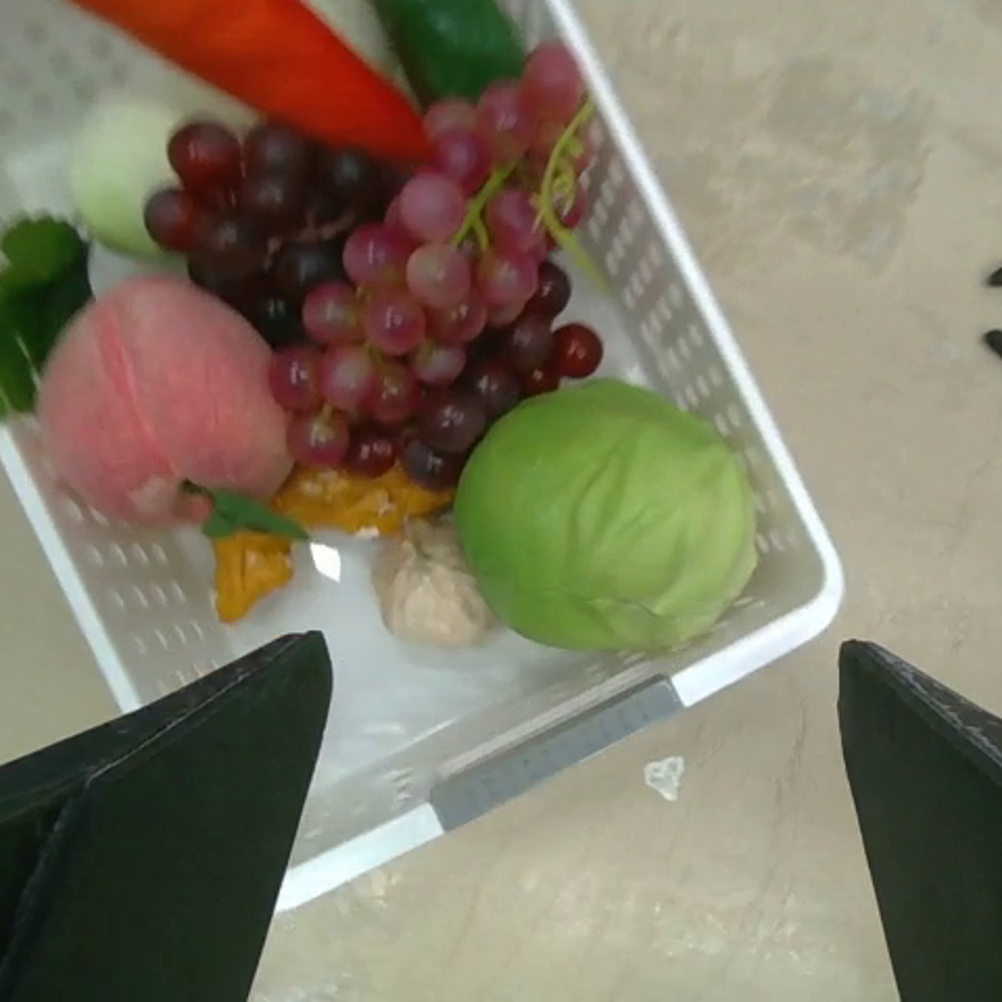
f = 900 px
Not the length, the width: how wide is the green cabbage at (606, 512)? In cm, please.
9.2

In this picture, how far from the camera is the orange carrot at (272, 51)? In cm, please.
25.7

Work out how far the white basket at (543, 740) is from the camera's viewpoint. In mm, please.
272

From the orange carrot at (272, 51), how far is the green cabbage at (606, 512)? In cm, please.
16.4

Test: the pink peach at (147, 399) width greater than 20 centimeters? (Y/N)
N

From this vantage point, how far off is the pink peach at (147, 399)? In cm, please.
25.0

